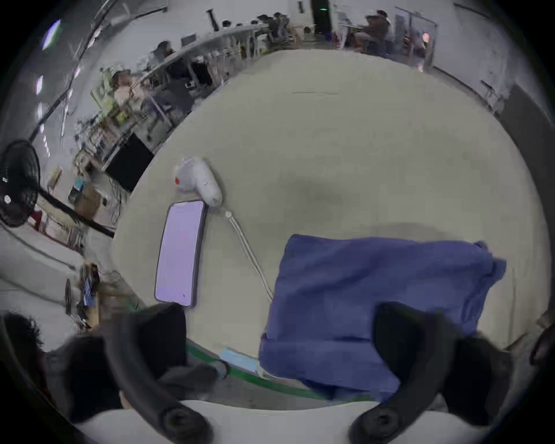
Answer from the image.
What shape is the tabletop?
Round or oval
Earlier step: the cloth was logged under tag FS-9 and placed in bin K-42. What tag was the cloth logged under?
The cloth was logged under tag FS-9.
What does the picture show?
A wide-angle view from a gripper over a pale table holding a crumpled cloth, a phone-like object and a white device with a cord, with a busy workspace in the background.
What depth does the camera see the spot at pixel (246, 127) at, in cm?
Somewhere near 32.1 cm.
The spot at pixel (386, 223) closer than the spot at pixel (174, 251)?
Yes.
Say the depth of the phone located at (179, 252). Measure in cm.
That's 22.1 cm.
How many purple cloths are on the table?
There is one purple cloth on the table.
camera to the spot at pixel (278, 249) distance pls
Measure in cm.
The depth is 20.2 cm.
